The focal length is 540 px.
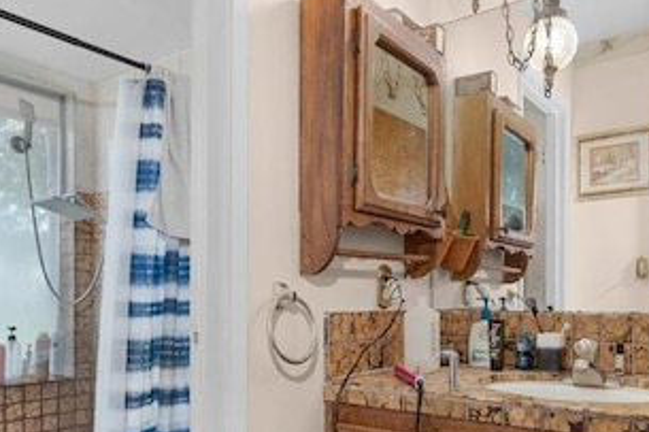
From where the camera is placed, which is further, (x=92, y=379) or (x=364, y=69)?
(x=92, y=379)

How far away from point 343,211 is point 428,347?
53cm

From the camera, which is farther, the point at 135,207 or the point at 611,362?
the point at 135,207

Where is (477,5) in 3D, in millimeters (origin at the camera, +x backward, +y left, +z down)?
(-1746, -487, -634)

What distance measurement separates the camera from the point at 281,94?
141 cm

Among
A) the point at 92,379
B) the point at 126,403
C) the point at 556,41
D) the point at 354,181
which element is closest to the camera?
the point at 354,181

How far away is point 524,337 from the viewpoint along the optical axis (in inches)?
61.3

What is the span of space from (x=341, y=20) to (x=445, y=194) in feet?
1.93

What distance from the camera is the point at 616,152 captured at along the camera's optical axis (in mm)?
1545

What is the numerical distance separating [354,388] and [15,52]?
7.59 ft

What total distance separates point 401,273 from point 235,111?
72 cm

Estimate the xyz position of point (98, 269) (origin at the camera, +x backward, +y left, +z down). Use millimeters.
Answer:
(-2835, 1093, 292)

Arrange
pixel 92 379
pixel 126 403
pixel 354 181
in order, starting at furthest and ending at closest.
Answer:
1. pixel 92 379
2. pixel 126 403
3. pixel 354 181

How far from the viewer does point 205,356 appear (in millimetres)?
1207

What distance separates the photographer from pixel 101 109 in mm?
3050

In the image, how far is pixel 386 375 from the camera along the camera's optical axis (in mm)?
1427

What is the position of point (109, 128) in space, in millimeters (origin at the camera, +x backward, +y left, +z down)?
(-3001, 1055, -404)

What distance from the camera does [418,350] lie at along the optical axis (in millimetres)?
1551

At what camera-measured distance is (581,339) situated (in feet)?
4.79

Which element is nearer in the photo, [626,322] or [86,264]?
[626,322]

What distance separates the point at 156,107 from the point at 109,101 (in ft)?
2.73

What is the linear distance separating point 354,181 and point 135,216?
1.23m

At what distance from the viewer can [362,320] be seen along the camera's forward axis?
1.50m
